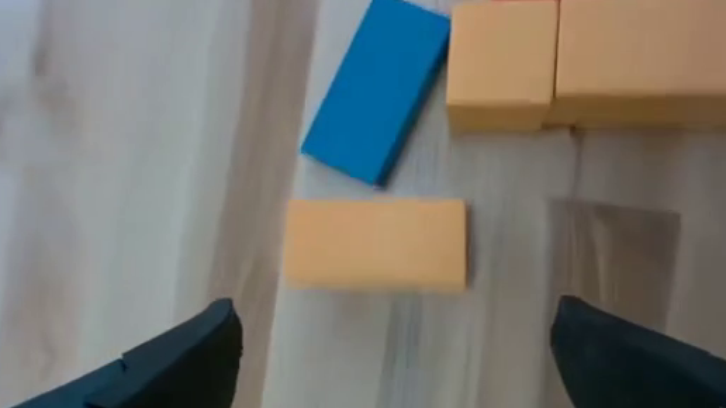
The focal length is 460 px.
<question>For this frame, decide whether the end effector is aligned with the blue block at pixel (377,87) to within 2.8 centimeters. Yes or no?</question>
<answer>no</answer>
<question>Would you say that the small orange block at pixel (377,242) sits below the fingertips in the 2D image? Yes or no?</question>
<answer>no</answer>
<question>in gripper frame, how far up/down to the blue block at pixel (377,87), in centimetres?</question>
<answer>5.2 centimeters up</answer>
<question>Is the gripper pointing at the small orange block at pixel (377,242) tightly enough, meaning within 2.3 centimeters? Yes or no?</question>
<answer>yes</answer>
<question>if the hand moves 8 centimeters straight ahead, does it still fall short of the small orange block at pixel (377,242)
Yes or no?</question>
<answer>no</answer>
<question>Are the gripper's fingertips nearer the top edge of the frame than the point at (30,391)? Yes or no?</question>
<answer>yes</answer>
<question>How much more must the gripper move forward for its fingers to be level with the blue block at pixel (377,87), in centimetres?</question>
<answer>approx. 5.7 centimeters</answer>
